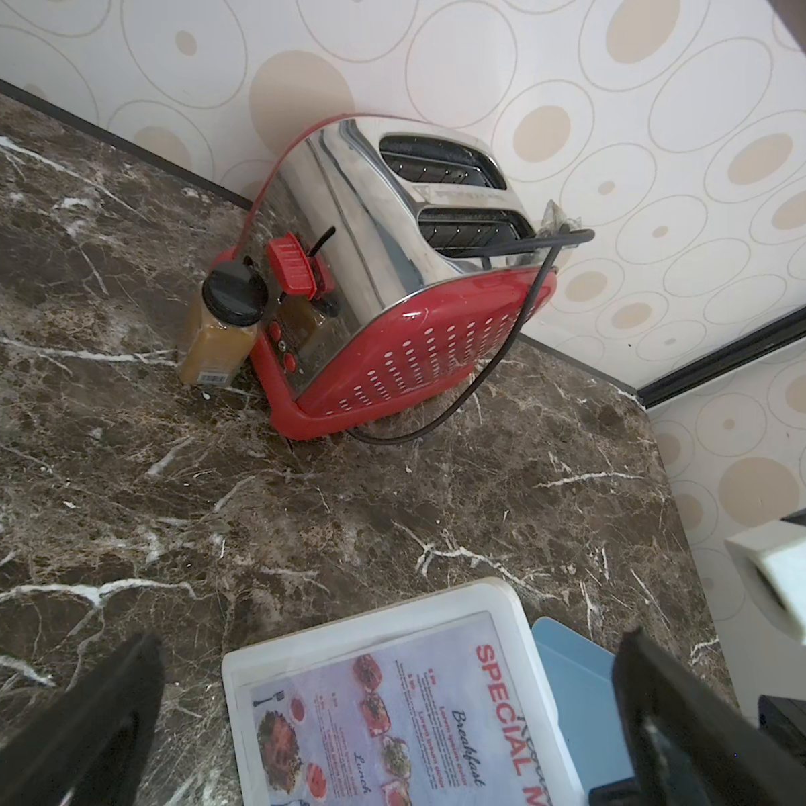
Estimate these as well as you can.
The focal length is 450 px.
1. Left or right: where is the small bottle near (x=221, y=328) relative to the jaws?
left
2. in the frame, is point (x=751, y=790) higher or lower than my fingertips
lower
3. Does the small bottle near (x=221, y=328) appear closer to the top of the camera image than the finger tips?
yes
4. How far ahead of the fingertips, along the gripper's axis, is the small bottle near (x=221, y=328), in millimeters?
239 millimeters
